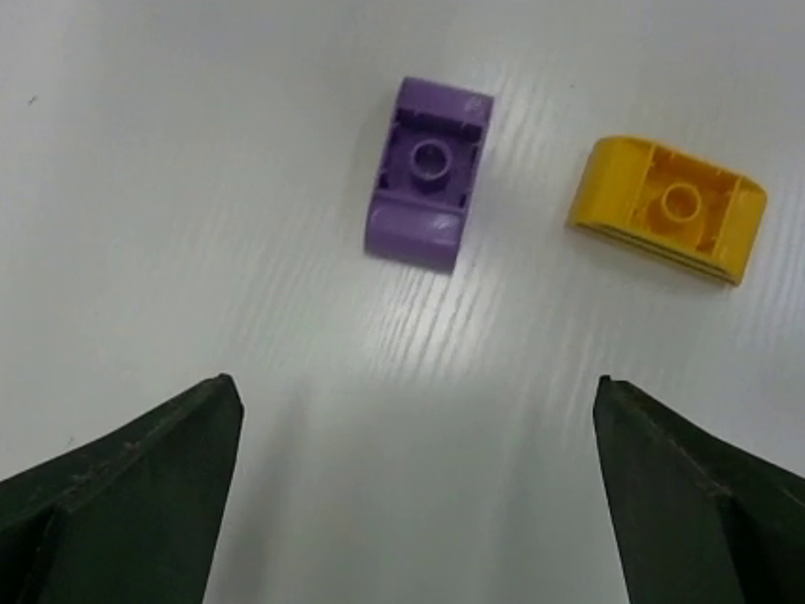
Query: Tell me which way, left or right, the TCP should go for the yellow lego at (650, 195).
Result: right
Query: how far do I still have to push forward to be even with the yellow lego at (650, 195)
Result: 10 centimeters
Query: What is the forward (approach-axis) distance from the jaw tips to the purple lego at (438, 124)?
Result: 12 centimeters
